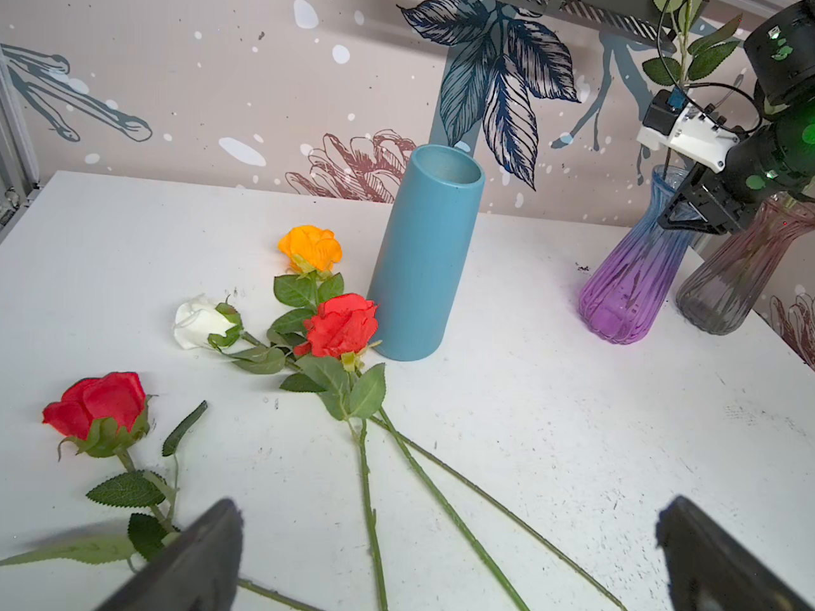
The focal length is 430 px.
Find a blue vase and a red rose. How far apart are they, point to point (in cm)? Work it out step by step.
Blue vase: pixel (423, 249), depth ≈ 40.0 cm
Red rose: pixel (344, 326), depth ≈ 40.8 cm
Gap in the image plane ≈ 10.2 cm
Depth gap = 40.8 − 40.0 = 0.8 cm
Distance = √(gap in the image plane² + depth gap²) = √(10.2² + 0.8²) = 10.2 cm
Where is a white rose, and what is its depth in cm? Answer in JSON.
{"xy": [200, 321], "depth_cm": 41.2}
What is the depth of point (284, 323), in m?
0.479
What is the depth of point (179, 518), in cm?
32.4
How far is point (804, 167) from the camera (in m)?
0.369
